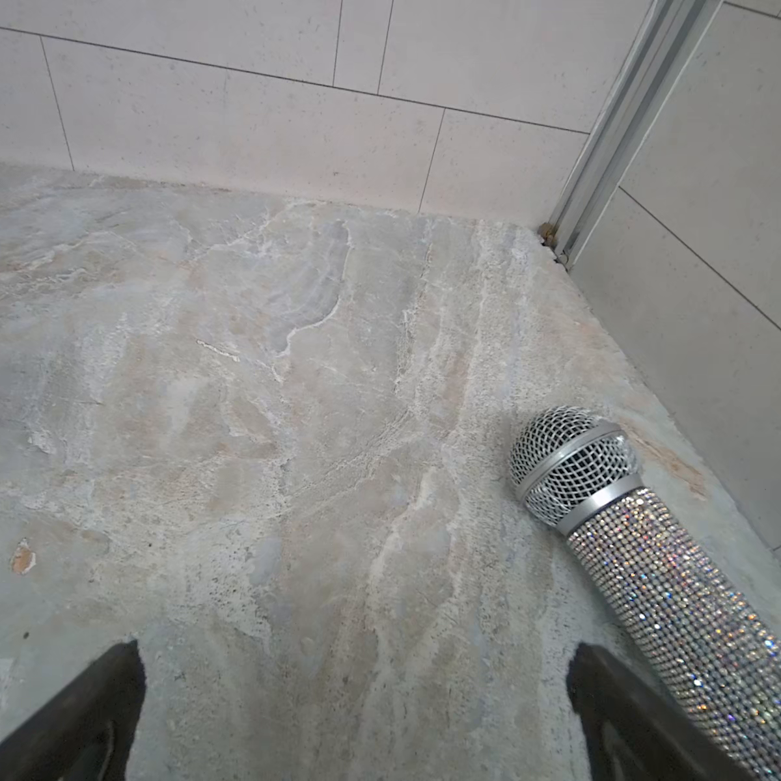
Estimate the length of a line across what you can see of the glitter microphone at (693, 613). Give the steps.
Real span ≈ 3.9 cm
Edge pixels: (643, 653), (731, 584)
Span in pixels = sqrt((731 - 643)^2 + (653 - 584)^2) = 112 px
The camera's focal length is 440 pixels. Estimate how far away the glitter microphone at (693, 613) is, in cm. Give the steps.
Depth = focal length * real span / span in pixels = 440 * 3.9 / 112 = 15.3 cm
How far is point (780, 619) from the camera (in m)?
0.205
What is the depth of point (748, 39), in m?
0.262
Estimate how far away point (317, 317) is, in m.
0.284
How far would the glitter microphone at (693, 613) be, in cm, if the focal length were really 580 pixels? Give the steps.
Depth = focal length * real span / span in pixels = 580 * 3.9 / 112 = 20.2 cm
